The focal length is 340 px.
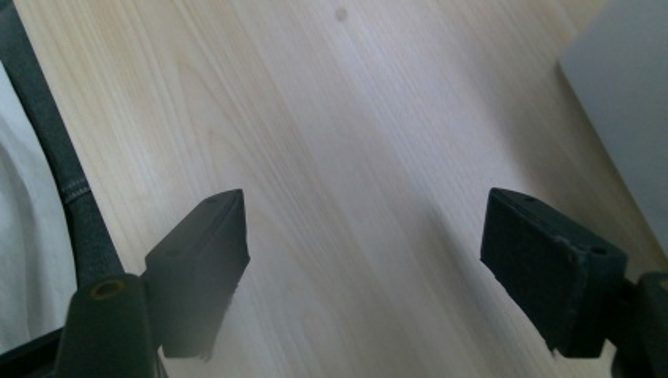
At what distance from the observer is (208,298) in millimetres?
74

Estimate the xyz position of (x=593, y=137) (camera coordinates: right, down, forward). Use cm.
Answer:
(10.6, -2.1, 13.8)

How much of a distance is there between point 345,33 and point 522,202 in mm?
111

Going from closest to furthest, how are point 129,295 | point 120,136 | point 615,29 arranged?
point 129,295, point 615,29, point 120,136

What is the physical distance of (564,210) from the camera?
0.454 feet

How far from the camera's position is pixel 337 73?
0.157 meters

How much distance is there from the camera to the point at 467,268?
0.143 m

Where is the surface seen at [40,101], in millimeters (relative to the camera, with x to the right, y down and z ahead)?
(-216, -64, 250)

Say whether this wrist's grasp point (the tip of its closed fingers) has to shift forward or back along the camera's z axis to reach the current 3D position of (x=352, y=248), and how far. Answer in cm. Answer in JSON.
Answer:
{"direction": "forward", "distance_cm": 3.9}

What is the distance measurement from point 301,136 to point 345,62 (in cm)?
4.0

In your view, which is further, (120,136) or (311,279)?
(120,136)

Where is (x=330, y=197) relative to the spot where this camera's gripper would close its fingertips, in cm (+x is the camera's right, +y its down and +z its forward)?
(-1.0, -0.2, 4.2)

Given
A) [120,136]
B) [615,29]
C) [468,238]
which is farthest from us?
[120,136]

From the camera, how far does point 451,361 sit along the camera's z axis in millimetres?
143

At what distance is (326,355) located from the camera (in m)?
0.152

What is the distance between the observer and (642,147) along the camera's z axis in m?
0.118

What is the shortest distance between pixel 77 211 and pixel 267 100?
180 millimetres

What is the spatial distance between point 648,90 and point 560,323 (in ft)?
0.273

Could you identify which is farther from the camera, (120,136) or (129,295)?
(120,136)

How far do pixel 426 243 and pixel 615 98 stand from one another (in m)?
0.085

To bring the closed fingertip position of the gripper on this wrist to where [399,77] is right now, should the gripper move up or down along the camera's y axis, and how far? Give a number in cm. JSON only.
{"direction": "up", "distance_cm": 5.6}

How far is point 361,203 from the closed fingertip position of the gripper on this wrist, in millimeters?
40

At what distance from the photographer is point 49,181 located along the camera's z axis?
243 millimetres

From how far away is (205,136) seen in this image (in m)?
0.166

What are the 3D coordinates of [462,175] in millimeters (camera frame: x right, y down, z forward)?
(55, -6, 146)

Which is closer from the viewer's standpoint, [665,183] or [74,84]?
[665,183]
